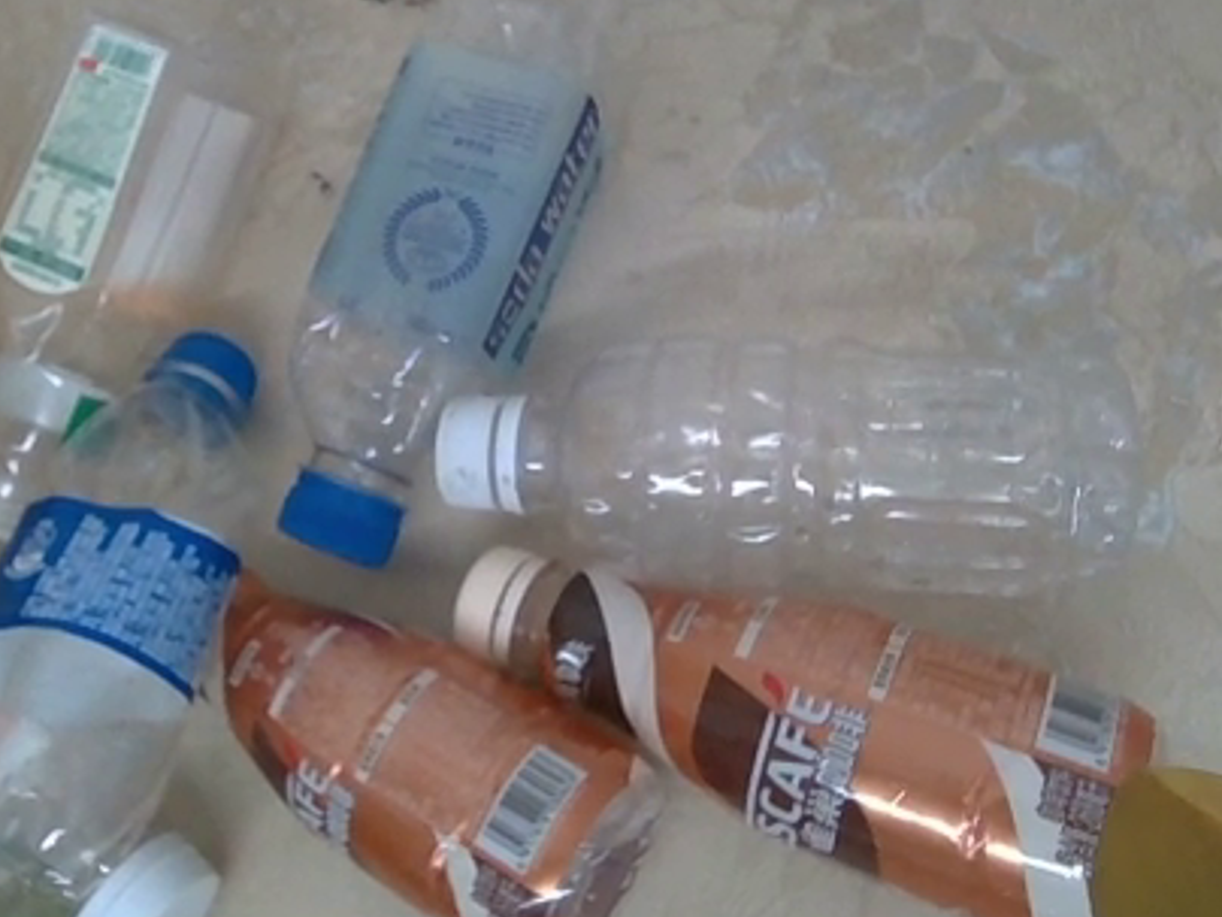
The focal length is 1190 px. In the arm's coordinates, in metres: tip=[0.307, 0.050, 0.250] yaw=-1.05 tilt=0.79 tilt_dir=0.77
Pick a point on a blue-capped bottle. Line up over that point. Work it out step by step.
Blue-capped bottle: pixel (479, 170)
Where the gripper would land: (713, 777)
Error right in the image: about -0.053 m
Error up in the image: about 0.153 m
Image right, in the arm's axes = (cos(yaw), sin(yaw)) = (cos(-1.05), sin(-1.05)) = (0.498, -0.867)
Image up, in the arm's axes = (-sin(yaw), cos(yaw)) = (0.867, 0.498)
Move = error right * image right + error up * image up = -0.053 * (0.498, -0.867) + 0.153 * (0.867, 0.498) = (0.106, 0.122) m
Goal = tip + move = (0.307, 0.050) + (0.106, 0.122) = (0.413, 0.172) m
Distance to move = sqrt(0.106^2 + 0.122^2) = 0.162 m
Lined up already (within 0.02 m)? 0.162 >= 0.02, so no
